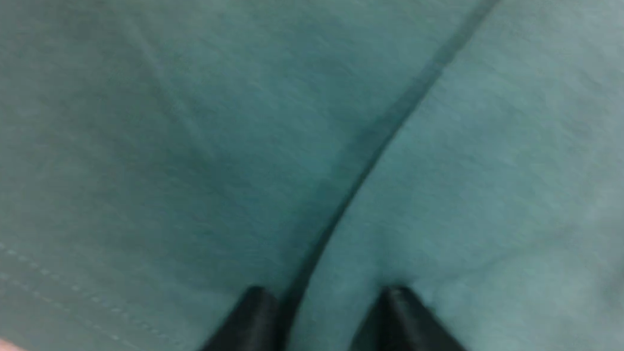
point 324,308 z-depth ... 12 cm
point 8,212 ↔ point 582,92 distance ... 11 cm
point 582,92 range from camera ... 11 cm
